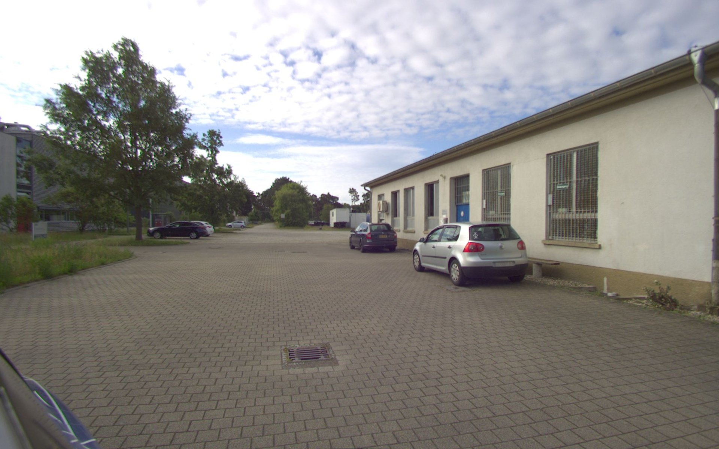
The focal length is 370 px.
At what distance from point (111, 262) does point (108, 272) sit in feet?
7.01

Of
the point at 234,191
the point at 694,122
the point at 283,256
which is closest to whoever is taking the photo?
the point at 694,122

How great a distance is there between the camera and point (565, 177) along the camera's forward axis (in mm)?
9591

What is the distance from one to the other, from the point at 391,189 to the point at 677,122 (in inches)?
651

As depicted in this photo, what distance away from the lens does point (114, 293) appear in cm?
811

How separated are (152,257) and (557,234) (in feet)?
52.1

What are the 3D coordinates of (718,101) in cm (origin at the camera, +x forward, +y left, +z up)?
(611, -597, 193)

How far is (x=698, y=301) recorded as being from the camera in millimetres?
6368

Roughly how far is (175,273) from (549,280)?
34.0ft

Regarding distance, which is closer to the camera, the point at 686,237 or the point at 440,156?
the point at 686,237

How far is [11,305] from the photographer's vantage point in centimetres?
663

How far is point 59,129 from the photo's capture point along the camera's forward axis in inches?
771

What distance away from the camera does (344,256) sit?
17585 mm

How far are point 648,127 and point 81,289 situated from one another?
12.3 metres

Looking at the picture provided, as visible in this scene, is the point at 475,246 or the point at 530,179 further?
the point at 530,179

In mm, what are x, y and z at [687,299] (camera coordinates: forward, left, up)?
(6536, -5837, -1292)

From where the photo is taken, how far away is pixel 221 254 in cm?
1921

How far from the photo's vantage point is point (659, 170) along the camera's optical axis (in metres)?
7.02

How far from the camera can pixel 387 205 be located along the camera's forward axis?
23.6 metres

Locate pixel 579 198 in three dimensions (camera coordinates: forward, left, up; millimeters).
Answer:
(9004, -5427, 584)

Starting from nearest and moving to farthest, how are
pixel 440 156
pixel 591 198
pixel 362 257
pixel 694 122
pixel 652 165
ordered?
1. pixel 694 122
2. pixel 652 165
3. pixel 591 198
4. pixel 440 156
5. pixel 362 257

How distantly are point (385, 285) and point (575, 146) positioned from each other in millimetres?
5607

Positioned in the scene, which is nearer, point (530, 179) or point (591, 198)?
point (591, 198)
